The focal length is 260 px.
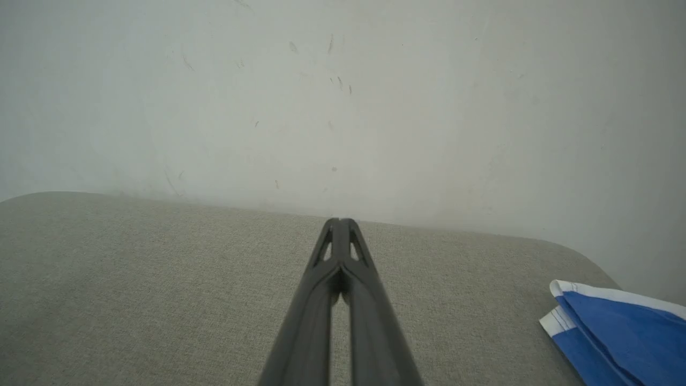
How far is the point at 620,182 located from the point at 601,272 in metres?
0.202

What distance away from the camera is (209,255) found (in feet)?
1.095

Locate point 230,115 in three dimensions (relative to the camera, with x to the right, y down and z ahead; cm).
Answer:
(-21.4, -18.4, 50.2)

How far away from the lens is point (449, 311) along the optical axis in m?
0.271

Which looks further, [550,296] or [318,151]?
[318,151]

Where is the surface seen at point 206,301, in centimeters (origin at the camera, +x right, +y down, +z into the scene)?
(-13.9, 9.1, 26.8)

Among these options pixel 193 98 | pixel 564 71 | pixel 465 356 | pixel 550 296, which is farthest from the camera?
pixel 193 98

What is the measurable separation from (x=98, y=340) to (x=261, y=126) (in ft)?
1.308

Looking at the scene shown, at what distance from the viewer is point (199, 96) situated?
49.3cm

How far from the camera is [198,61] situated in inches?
18.14

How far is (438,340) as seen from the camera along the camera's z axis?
0.789 ft

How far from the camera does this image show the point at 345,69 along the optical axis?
43.1cm

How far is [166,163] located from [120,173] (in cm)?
14.0

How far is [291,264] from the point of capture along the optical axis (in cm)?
32.6

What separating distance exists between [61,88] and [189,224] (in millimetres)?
474

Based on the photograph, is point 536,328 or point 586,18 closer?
point 536,328

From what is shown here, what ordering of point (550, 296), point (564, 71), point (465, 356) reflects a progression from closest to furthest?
1. point (465, 356)
2. point (550, 296)
3. point (564, 71)

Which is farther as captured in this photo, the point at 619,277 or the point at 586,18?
the point at 619,277

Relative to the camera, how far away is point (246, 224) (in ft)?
1.344

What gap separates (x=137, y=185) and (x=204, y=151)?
0.735 ft

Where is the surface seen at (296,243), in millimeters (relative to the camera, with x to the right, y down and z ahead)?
(-64, 43, 368)

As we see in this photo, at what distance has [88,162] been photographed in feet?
2.015

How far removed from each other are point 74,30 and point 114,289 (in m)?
0.531
